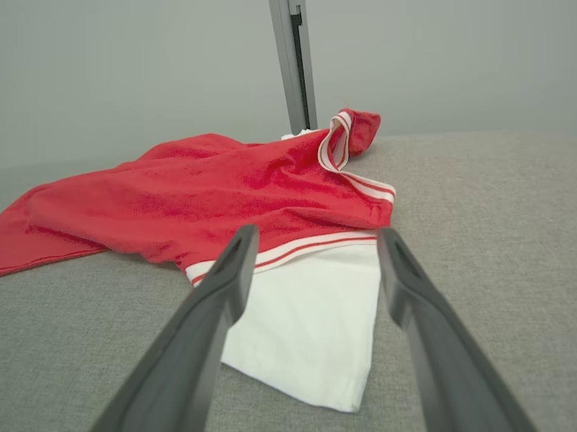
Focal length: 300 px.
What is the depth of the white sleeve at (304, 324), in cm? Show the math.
Actual size ≈ 10.5 cm
Endpoints: (288, 395), (322, 246)
Size in the image = √((322 − 288)² + (395 − 246)²) = 153 px
Distance from the camera = focal length × actual size ÷ size in the image = 300 × 10.5 ÷ 153 = 20.6 cm
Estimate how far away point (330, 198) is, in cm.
28.6
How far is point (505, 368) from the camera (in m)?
0.166
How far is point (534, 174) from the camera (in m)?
0.305
